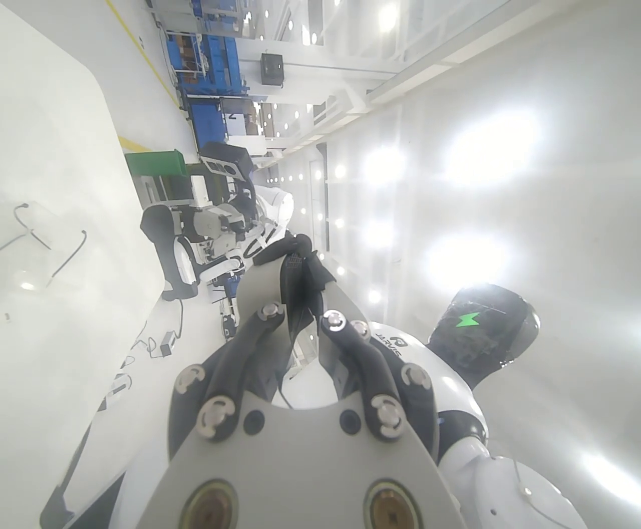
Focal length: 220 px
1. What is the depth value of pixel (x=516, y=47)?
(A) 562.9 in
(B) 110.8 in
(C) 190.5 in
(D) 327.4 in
B
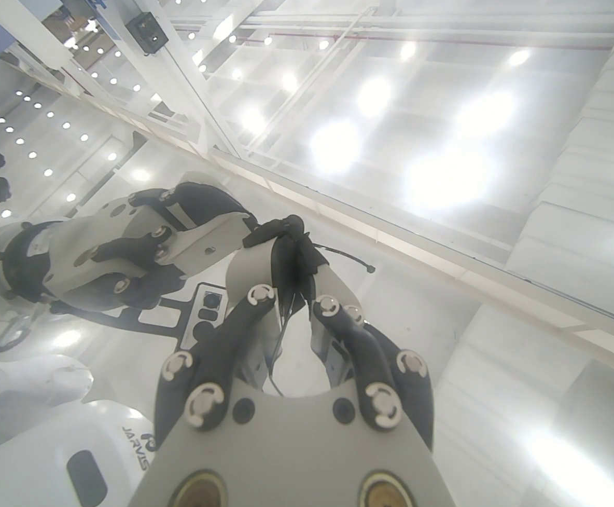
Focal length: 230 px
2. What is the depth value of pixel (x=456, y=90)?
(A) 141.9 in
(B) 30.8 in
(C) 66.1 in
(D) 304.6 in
A
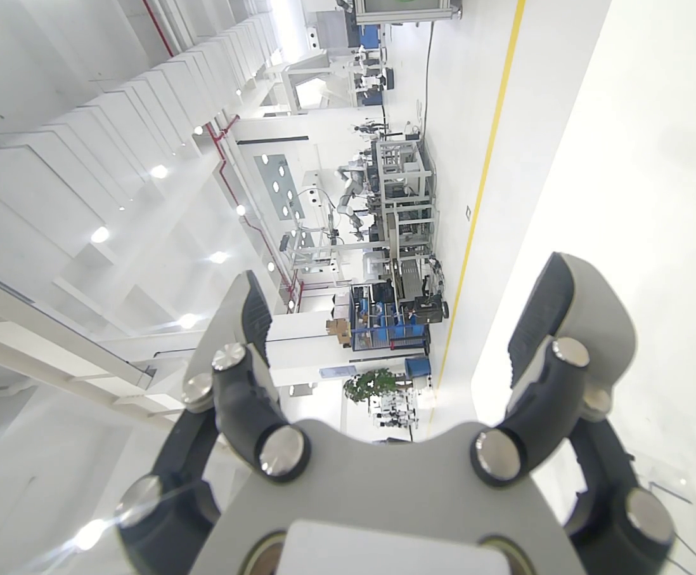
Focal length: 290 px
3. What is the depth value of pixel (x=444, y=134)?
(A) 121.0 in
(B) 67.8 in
A
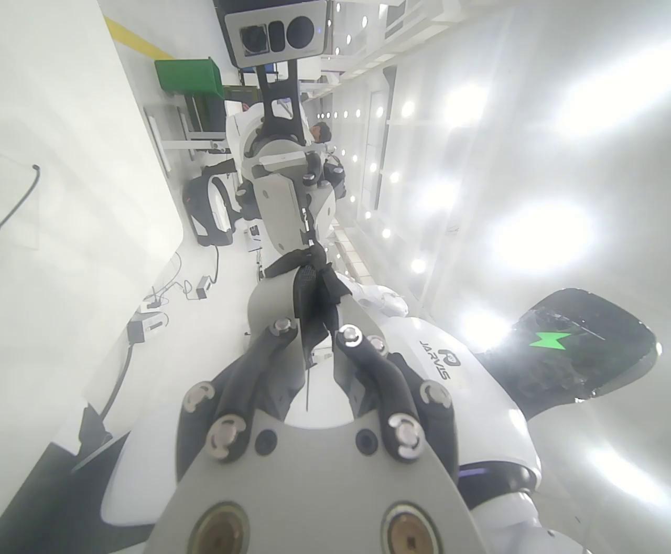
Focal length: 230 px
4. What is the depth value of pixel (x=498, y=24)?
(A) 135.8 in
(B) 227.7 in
A
